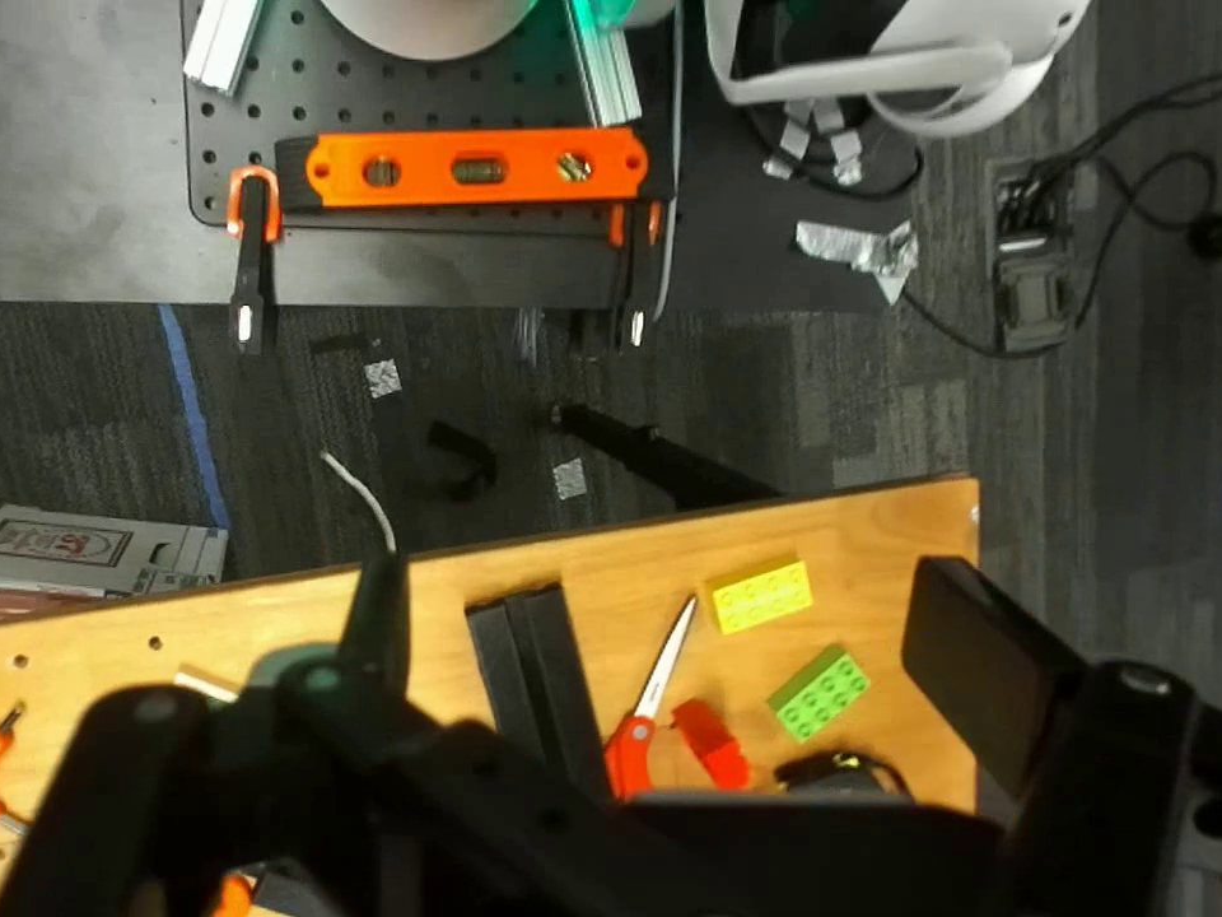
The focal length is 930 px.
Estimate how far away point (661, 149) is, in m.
0.564
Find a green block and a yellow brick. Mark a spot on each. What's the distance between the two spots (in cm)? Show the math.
Green block: pixel (825, 685), depth ≈ 63.5 cm
Yellow brick: pixel (764, 594), depth ≈ 61.2 cm
Difference in the image plane ≈ 8.2 cm
Depth difference = 63.5 − 61.2 = 2.3 cm
Total distance = √(difference in the image plane² + depth difference²) = √(8.2² + 2.3²) = 8.5 cm
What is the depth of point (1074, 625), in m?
1.761
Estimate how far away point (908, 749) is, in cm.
66.7
